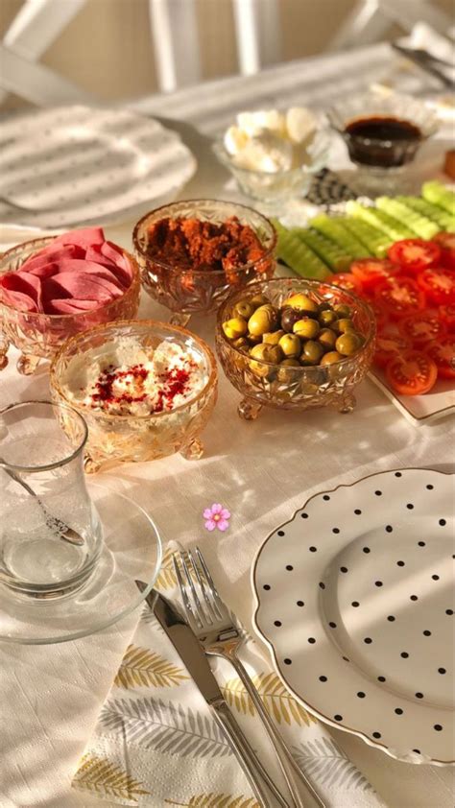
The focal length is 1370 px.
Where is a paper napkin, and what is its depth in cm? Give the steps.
Location: (187, 736)
Endpoints: (101, 710), (383, 802)
Span in the image = sqrt((383 - 101)^2 + (802 - 710)^2) = 297 px
Physical span: about 17.1 cm
Depth = focal length * physical span / span in the image = 1370 * 17.1 / 297 = 78.9 cm
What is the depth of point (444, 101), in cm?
138.8
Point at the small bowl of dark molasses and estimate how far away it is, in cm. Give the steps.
Location: (382, 130)
Endpoints: (330, 125), (434, 132)
Span in the image = sqrt((434 - 330)^2 + (132 - 125)^2) = 104 px
Physical span: about 9.7 cm
Depth = focal length * physical span / span in the image = 1370 * 9.7 / 104 = 127.8 cm
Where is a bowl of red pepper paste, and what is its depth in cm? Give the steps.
Location: (202, 253)
Endpoints: (140, 269), (275, 236)
Span in the image = sqrt((275 - 140)^2 + (269 - 236)^2) = 139 px
Physical span: about 10.7 cm
Depth = focal length * physical span / span in the image = 1370 * 10.7 / 139 = 105.5 cm
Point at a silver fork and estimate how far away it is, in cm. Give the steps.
Location: (228, 649)
Endpoints: (179, 553), (307, 806)
Span in the image = sqrt((307 - 179)^2 + (806 - 553)^2) = 284 px
Physical span: about 17.3 cm
Depth = focal length * physical span / span in the image = 1370 * 17.3 / 284 = 83.5 cm
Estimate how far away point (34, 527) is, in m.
0.832
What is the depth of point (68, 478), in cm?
80.9
